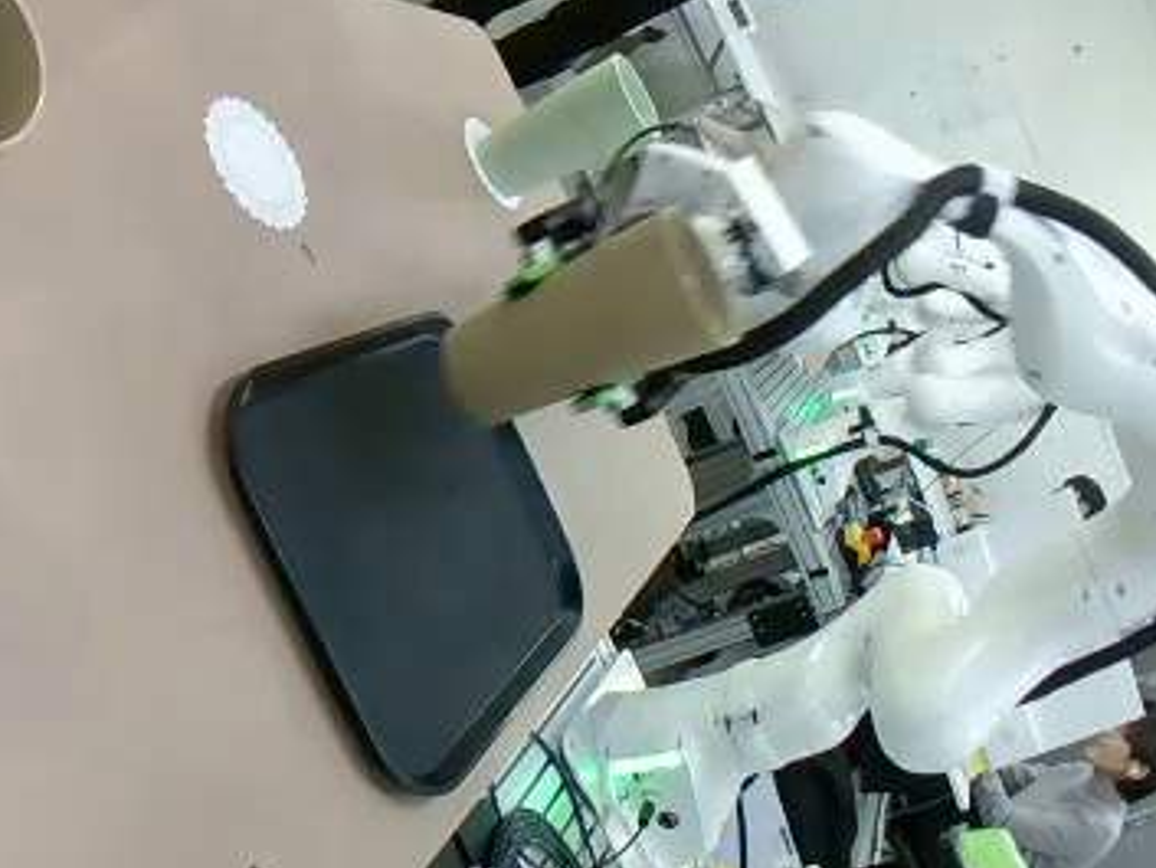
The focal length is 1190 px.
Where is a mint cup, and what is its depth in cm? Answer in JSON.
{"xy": [578, 132], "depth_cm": 103.8}
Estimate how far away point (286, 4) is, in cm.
84.4
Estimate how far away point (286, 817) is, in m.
0.557
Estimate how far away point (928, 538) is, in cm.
295.1
